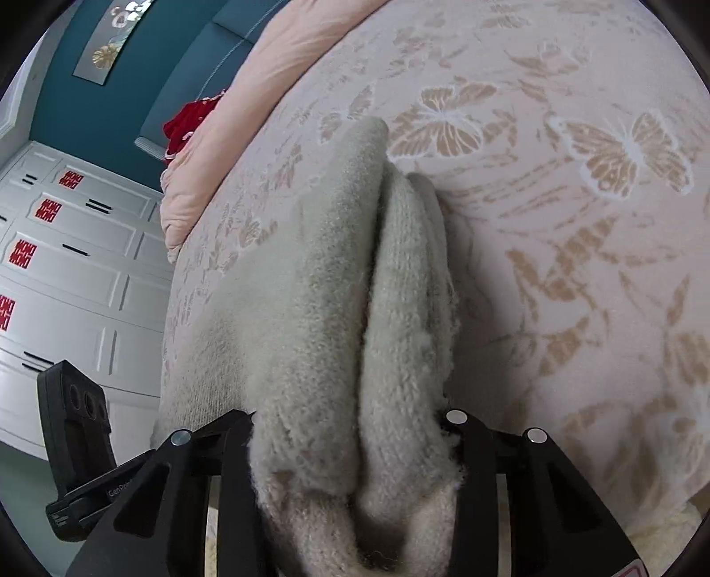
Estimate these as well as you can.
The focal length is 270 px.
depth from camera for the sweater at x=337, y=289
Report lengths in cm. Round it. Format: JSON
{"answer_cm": 10}
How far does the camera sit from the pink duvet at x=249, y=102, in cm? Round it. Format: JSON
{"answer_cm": 67}
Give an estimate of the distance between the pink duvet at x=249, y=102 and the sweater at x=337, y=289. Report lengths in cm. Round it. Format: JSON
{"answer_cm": 92}
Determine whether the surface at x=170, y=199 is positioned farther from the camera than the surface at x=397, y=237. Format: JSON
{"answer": true}
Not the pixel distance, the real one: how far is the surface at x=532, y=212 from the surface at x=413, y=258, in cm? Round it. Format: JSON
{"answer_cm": 10}
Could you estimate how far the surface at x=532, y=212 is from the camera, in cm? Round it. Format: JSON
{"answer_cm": 14}
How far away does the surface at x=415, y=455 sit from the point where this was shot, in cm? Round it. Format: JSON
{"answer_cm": 7}
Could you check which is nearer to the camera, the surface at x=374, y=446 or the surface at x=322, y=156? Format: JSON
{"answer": "surface at x=374, y=446"}
